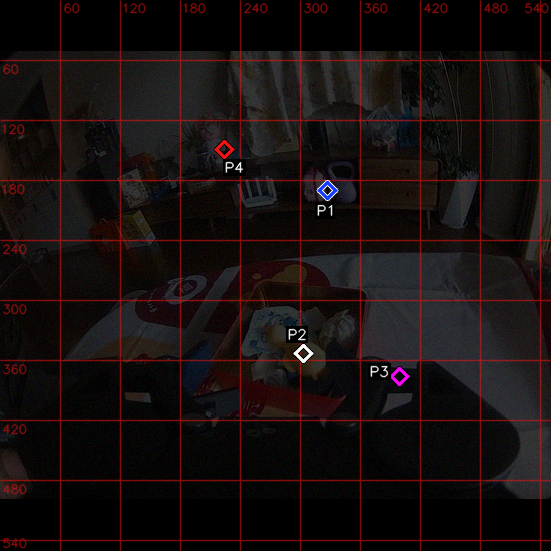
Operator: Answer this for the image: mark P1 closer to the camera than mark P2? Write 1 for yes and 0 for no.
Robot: 0
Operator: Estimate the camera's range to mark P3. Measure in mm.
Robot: Around 81 mm
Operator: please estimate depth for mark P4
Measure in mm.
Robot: Around 1737 mm
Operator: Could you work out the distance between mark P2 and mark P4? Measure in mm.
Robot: Around 1854 mm
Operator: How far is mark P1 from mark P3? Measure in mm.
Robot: Around 1646 mm
